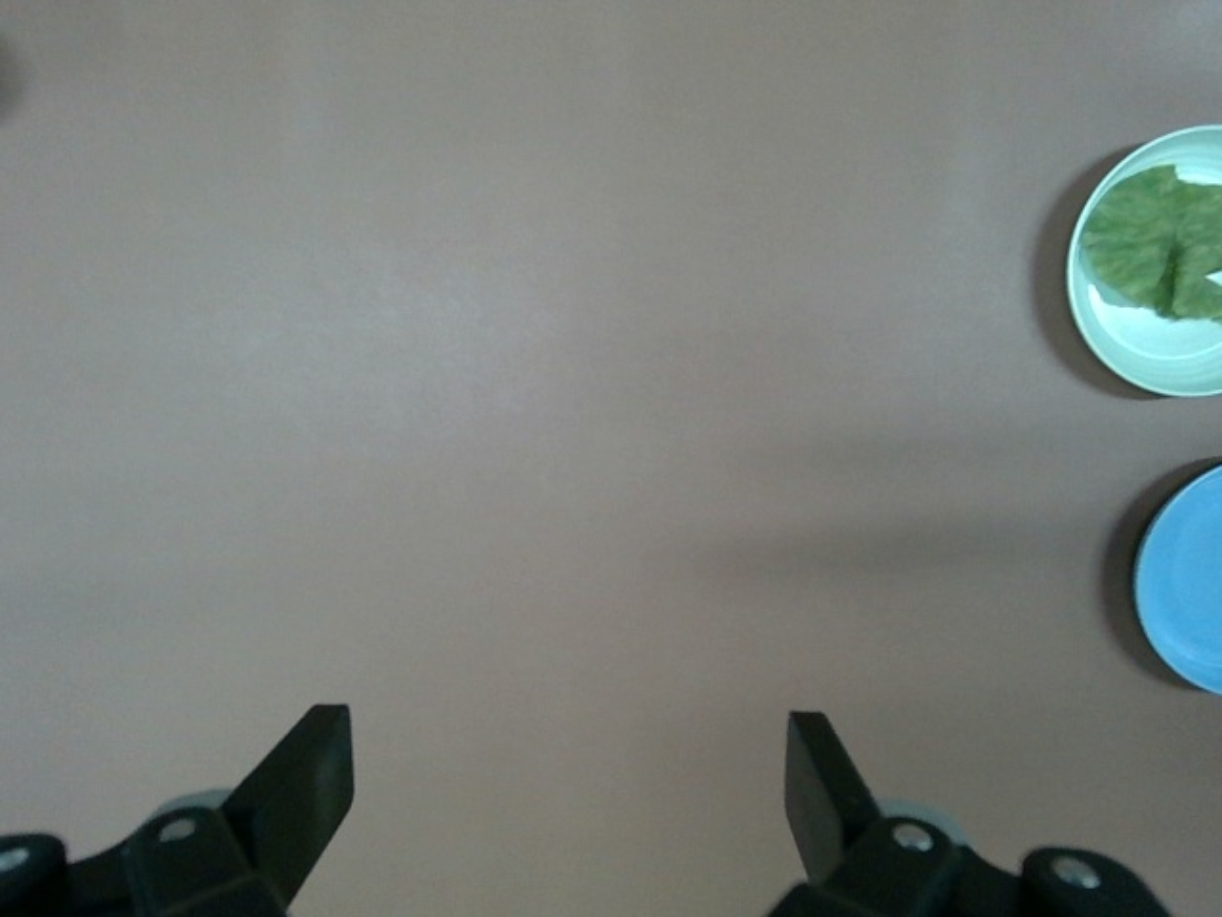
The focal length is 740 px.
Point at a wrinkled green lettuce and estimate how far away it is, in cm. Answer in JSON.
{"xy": [1152, 237], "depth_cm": 55.3}
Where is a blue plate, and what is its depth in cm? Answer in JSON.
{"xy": [1177, 577], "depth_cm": 59.0}
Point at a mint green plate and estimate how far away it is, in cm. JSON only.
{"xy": [1169, 358], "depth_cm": 57.4}
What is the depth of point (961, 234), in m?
0.576
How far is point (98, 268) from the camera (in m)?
0.591
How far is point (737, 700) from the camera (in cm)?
61.9
